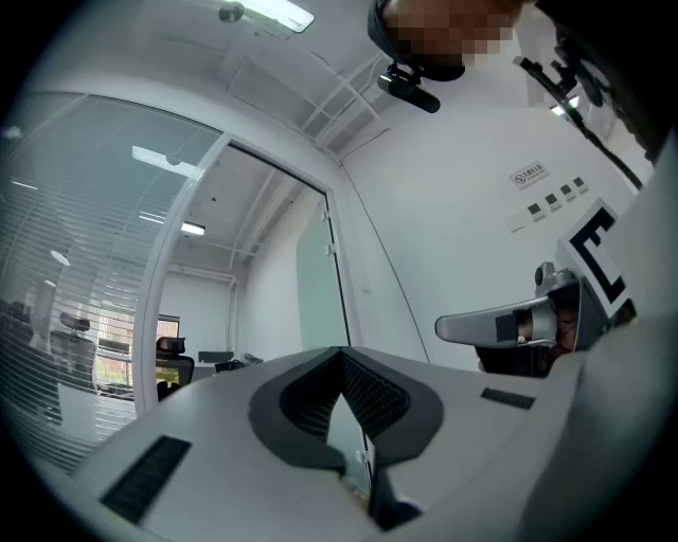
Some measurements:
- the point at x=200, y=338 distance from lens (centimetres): 302
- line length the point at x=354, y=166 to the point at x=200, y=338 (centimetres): 480
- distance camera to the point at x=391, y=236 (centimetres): 123
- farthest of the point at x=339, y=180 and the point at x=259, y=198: point at x=259, y=198
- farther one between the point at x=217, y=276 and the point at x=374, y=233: point at x=217, y=276
